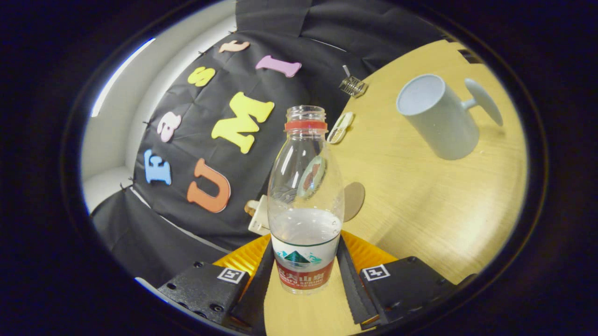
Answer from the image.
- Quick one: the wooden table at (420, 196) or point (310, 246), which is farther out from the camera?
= wooden table at (420, 196)
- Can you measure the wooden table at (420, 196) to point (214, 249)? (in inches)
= 41.9
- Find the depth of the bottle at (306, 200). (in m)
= 0.093
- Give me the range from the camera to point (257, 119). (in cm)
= 76.7
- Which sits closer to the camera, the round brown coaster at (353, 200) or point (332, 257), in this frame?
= point (332, 257)
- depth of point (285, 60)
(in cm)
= 71.7
